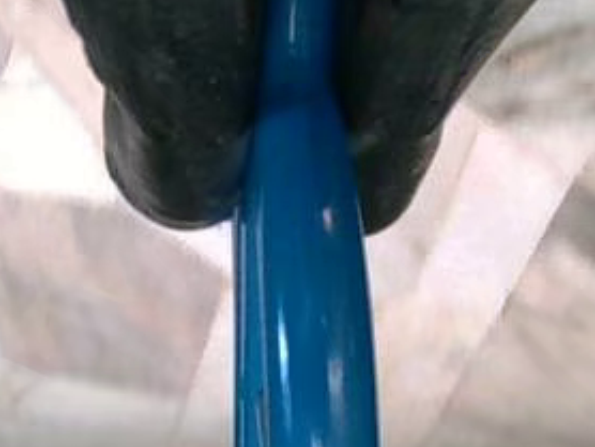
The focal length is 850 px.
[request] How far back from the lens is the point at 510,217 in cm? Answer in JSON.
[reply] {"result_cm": 93.1}
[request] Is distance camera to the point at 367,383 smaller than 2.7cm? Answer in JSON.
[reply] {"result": false}
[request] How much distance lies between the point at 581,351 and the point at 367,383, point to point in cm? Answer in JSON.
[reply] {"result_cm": 102.3}
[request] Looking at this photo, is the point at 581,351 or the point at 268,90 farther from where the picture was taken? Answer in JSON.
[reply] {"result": "point at 581,351"}
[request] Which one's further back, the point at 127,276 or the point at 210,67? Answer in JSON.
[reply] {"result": "point at 127,276"}
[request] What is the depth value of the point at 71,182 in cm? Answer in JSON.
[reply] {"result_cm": 89.9}
